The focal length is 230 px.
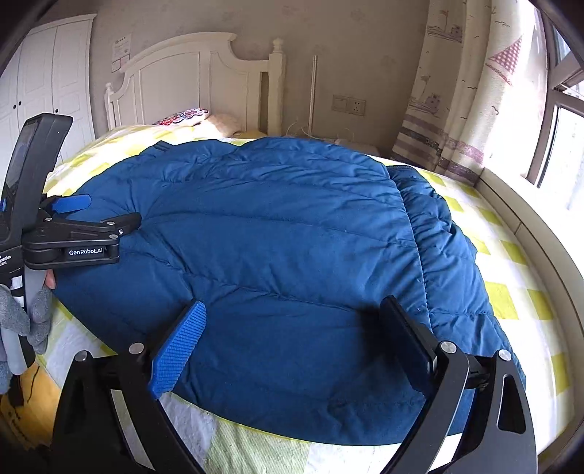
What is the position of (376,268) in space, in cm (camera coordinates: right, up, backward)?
(4.8, -1.5, -12.4)

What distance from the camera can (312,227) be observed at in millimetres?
141

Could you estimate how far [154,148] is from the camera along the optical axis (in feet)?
1.083

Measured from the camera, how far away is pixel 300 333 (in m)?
0.099

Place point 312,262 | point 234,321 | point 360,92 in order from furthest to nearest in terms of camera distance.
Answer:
point 360,92 > point 312,262 > point 234,321

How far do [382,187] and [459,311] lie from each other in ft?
0.425

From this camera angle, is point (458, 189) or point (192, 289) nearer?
point (192, 289)

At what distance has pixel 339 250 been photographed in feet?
0.425

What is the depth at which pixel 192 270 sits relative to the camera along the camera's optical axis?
12.4 centimetres

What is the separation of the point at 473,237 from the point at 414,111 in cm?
71.2

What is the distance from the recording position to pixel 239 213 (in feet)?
0.500

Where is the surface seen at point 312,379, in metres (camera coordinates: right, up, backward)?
(0.008, -0.060, -0.084)

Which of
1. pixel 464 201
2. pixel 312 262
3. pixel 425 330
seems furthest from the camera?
pixel 464 201

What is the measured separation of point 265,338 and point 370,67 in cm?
121.4

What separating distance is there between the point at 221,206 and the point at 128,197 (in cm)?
13.2

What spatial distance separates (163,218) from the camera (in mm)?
161

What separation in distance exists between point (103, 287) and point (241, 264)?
0.100m

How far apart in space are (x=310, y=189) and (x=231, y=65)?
3.996 ft

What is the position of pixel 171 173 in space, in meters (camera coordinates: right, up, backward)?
(-0.137, 0.075, -0.215)

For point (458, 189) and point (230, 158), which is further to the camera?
point (458, 189)

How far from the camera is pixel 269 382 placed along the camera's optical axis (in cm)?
8.4

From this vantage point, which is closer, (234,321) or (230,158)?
(234,321)

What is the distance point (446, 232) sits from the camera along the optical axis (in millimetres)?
152
